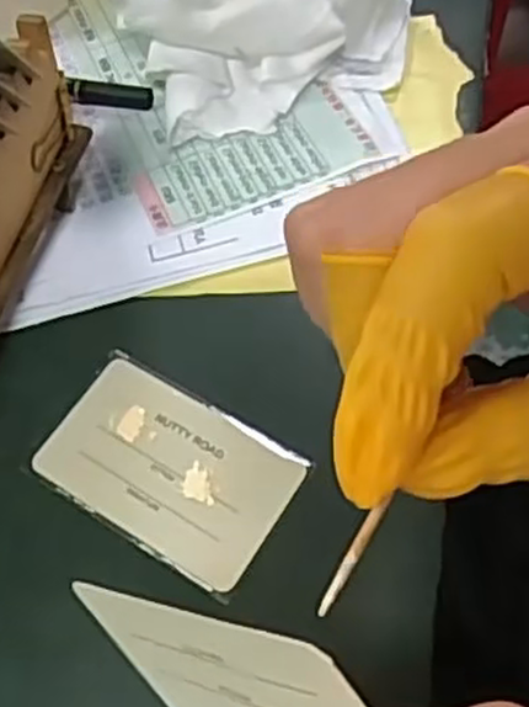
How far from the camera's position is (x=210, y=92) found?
15.82 inches

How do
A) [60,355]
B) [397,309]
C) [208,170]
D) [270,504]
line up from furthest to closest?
[208,170] > [60,355] > [270,504] > [397,309]

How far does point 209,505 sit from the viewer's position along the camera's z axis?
317mm

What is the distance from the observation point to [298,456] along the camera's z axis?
0.324 m

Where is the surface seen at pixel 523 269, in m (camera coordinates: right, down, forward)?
(0.044, -0.015, 0.163)

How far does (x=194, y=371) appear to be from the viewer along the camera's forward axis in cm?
34.5

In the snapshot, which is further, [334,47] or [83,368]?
[334,47]

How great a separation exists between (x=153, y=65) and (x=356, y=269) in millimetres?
264

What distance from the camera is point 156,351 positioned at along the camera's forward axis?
0.349m

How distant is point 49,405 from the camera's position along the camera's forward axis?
0.336 m

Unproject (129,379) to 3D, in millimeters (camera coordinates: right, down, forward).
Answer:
(-51, 10, 340)

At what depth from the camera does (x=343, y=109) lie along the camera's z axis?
1.339ft

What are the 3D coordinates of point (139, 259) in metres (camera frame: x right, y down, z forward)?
(-0.051, -0.039, 0.368)

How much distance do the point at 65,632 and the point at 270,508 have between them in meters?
0.078

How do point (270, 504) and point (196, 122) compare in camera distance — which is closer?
point (270, 504)

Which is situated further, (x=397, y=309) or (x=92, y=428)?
(x=92, y=428)

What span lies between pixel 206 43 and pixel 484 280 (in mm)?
274

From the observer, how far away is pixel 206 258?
36.9 cm

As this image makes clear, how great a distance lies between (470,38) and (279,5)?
0.102 metres

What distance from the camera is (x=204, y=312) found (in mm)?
360

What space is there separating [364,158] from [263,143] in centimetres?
4.4

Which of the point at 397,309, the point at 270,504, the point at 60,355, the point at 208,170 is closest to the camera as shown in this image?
the point at 397,309
